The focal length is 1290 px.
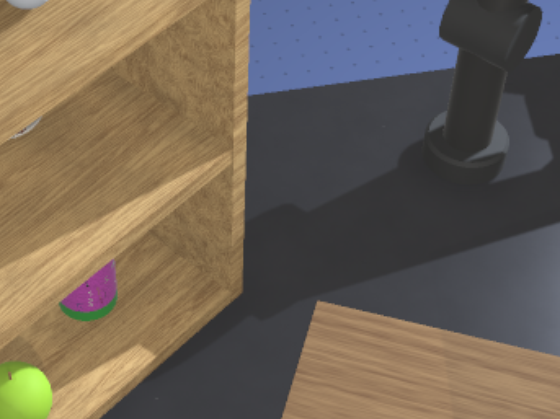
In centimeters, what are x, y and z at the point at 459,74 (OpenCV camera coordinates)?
(18.8, -14.2, 136.4)

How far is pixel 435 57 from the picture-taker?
2814 mm

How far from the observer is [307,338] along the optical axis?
1.297 m

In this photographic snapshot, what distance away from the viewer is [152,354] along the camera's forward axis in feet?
4.120

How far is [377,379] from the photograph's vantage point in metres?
1.269

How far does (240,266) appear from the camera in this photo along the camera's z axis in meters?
1.297

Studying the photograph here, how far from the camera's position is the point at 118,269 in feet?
4.345

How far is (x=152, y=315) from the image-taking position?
4.223 ft

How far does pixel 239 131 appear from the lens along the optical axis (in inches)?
45.11

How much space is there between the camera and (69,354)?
4.106 ft
